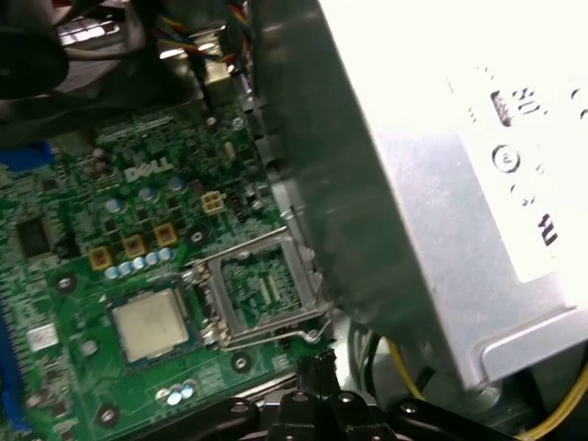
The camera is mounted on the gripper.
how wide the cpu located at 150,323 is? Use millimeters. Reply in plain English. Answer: The cpu located at 150,323 is roughly 34 mm across.
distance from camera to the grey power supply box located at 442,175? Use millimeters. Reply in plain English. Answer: Measured from the camera, the grey power supply box located at 442,175 is 75 mm away.
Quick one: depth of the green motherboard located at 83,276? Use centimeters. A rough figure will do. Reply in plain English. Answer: The green motherboard located at 83,276 lies at roughly 20 cm from the camera.
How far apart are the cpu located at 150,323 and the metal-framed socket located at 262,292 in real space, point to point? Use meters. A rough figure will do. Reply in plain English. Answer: A straight line from the cpu located at 150,323 to the metal-framed socket located at 262,292 would be 0.06 m long.
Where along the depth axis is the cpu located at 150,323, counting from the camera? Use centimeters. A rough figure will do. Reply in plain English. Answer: The cpu located at 150,323 appears at a camera distance of 19 cm.
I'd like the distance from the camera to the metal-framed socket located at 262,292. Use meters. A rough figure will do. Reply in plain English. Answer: The range from the camera to the metal-framed socket located at 262,292 is 0.21 m.
